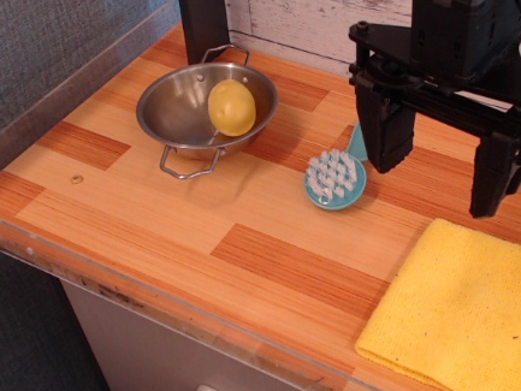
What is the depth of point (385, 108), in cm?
32.7
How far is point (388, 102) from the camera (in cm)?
32.3
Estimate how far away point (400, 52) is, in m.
0.309
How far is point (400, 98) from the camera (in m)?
0.326
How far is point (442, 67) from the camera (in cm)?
29.1
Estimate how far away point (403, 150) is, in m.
0.358
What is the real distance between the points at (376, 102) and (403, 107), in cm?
2.3
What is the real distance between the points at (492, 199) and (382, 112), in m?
0.062
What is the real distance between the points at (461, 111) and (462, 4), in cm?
5.2
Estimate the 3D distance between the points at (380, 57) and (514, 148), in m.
0.077
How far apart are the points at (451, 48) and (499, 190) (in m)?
0.063
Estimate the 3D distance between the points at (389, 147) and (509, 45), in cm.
7.4
